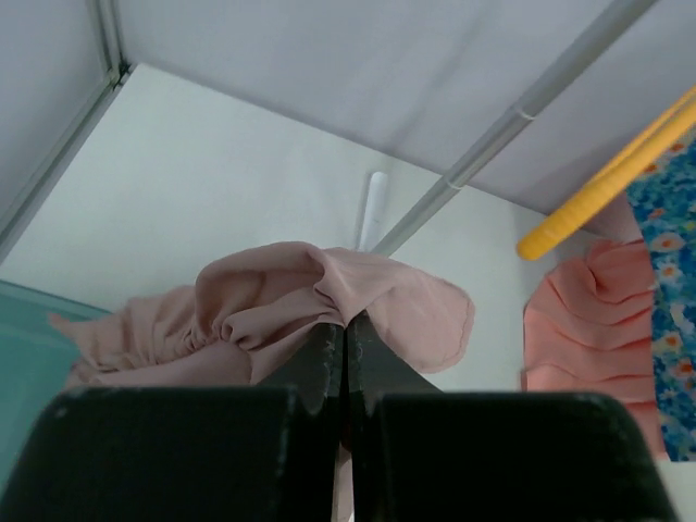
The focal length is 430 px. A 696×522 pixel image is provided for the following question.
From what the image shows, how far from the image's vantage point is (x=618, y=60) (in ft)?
1.804

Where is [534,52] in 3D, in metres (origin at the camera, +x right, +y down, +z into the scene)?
(0.243, -0.281, 0.560)

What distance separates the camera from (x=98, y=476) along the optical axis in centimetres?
3.1

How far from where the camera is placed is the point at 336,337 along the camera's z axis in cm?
11.0

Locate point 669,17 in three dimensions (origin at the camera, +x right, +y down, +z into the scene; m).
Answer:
(0.375, -0.291, 0.498)

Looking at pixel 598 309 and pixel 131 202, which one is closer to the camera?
pixel 131 202

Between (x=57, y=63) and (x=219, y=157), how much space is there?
0.214m

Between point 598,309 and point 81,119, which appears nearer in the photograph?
point 81,119

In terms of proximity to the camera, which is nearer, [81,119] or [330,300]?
[330,300]

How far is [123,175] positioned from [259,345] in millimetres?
516

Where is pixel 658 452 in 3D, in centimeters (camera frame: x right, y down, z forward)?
(38.6, 23.7, 52.9)

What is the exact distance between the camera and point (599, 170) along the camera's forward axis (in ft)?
2.361

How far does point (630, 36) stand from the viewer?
0.522 m

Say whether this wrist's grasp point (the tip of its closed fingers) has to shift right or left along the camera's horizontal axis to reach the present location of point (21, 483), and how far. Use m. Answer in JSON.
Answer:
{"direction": "left", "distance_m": 0.022}

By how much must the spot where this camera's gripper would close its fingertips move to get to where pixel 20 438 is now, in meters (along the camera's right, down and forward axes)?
(-0.308, 0.145, 0.245)

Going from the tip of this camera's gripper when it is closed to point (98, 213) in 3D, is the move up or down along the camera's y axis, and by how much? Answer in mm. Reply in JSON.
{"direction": "up", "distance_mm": 81}

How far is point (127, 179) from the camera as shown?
0.557 meters

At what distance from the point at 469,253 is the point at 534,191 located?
0.200 meters

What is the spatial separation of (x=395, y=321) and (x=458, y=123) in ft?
1.997

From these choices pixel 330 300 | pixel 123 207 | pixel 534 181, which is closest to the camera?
pixel 330 300

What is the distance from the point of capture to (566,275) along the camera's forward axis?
76.4 centimetres

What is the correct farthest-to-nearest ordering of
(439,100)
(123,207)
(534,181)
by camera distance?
(534,181) → (439,100) → (123,207)

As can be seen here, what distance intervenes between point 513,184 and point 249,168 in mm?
475

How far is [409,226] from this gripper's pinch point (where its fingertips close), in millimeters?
362

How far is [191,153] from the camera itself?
60.6 centimetres

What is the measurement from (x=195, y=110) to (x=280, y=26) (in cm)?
18.1

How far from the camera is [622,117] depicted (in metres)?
0.625
